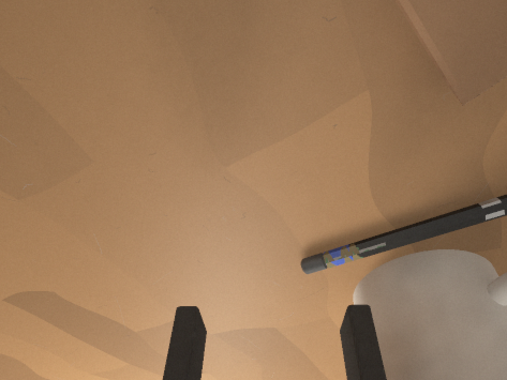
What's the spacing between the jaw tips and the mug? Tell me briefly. From the fingertips, the distance to the mug comes to 0.075 meters.
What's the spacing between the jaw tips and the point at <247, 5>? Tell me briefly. From the fingertips, the distance to the point at <247, 5> comes to 0.097 meters.
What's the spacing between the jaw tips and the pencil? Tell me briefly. From the fingertips, the distance to the pencil comes to 0.079 meters.
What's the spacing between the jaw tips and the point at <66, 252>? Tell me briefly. From the fingertips, the distance to the point at <66, 252> comes to 0.106 meters.
